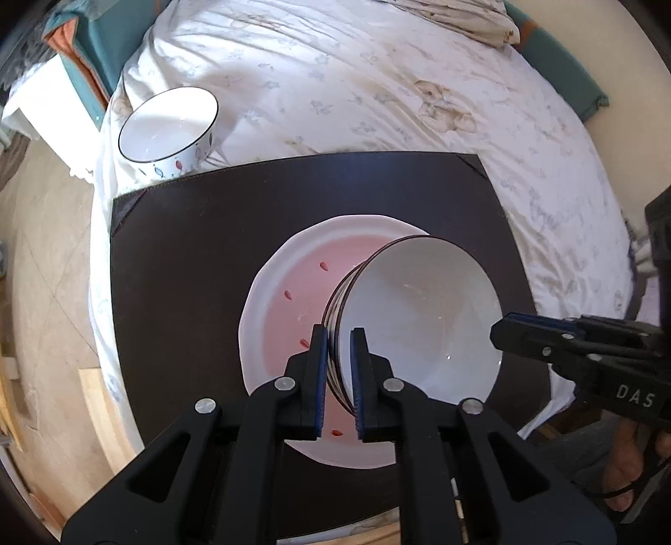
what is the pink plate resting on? it's resting on the dark mat.
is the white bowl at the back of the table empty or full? it's empty.
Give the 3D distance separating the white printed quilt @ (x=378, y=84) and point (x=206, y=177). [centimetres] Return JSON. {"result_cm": 28.8}
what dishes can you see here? a pink and white plate, a few stacked white bowls and a separate white bowl
